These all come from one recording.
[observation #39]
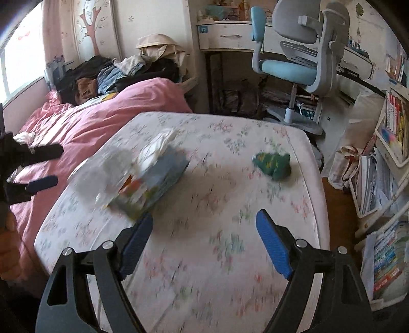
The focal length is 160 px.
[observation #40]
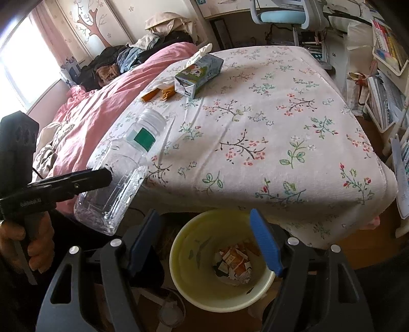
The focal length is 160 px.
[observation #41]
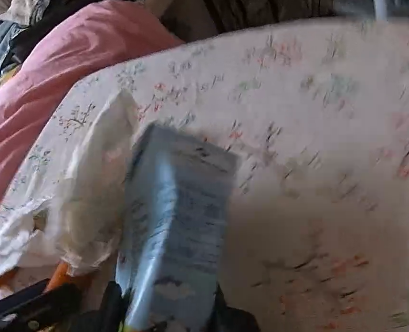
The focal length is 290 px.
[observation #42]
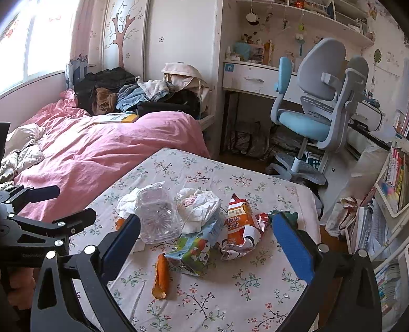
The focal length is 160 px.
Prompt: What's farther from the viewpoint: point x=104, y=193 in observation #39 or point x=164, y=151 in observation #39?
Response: point x=164, y=151 in observation #39

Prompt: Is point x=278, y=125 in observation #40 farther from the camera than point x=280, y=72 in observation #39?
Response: no

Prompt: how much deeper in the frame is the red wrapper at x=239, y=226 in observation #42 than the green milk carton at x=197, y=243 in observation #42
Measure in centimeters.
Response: 6.5 cm

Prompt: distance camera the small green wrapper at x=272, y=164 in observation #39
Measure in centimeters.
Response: 23.0 cm

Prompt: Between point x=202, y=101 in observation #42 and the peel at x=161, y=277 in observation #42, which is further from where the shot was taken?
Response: point x=202, y=101 in observation #42

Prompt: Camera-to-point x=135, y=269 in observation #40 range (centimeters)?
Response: 6.3 cm

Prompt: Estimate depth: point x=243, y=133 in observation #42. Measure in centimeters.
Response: 132.5 cm

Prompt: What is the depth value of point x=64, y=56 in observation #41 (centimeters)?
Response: 43.7 cm

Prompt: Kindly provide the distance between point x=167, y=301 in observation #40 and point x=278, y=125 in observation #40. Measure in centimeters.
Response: 57.9 cm

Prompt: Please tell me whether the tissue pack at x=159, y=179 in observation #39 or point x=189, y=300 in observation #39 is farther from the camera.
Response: the tissue pack at x=159, y=179 in observation #39

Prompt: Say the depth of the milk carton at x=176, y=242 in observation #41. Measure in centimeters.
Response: 10.0 cm

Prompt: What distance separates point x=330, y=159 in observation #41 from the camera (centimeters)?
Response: 17.1 cm

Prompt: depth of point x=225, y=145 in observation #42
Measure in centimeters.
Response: 138.5 cm

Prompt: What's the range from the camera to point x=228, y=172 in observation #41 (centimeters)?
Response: 12.5 cm

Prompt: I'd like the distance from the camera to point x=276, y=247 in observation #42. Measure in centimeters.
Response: 25.0 cm

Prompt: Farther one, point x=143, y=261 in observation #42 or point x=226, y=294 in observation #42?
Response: point x=143, y=261 in observation #42

